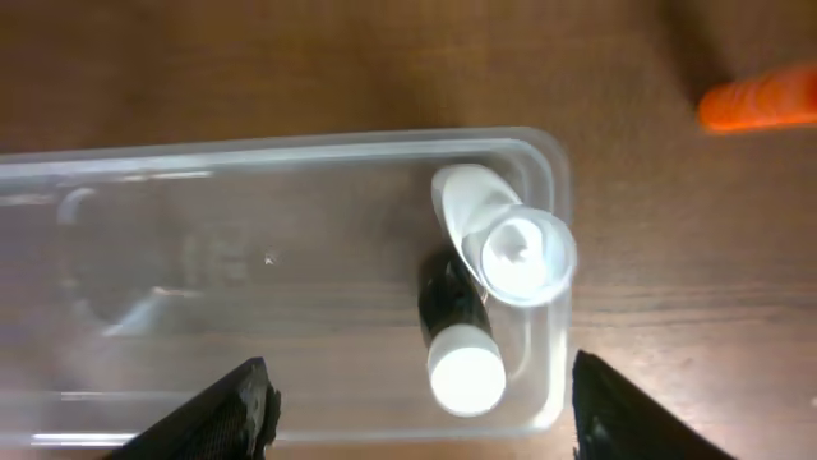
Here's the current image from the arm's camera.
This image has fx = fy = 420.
Which way could the orange tube seen at (770, 101) slide in the image and risk hitting the white cap seen at (466, 369), left or right?
Left
If the orange tube seen at (770, 101) were nudged slightly to the left in the image, would the gap between it and the white cap seen at (466, 369) in the photo shrink?
Yes
Which of the orange tube seen at (770, 101) or the white cap seen at (466, 369) sits with a smaller gap to the image's lower border?
The white cap
